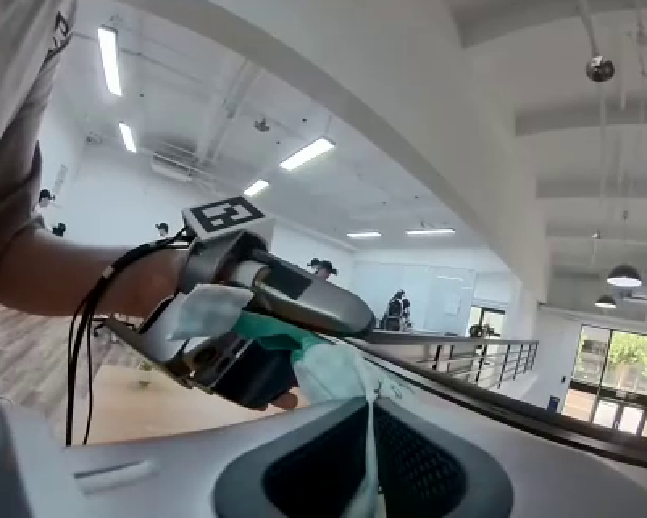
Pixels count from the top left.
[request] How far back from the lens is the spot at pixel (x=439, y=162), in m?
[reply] Around 1.596 m.
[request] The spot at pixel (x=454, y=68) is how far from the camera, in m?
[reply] Somewhere near 1.640 m.
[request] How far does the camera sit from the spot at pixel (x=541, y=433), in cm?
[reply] Around 30.4 cm.
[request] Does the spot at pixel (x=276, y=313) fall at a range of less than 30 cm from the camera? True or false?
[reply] True.
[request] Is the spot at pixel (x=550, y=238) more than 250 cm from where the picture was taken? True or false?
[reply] True.
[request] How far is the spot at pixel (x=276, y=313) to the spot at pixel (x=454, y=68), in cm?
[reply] I get 250.7 cm.
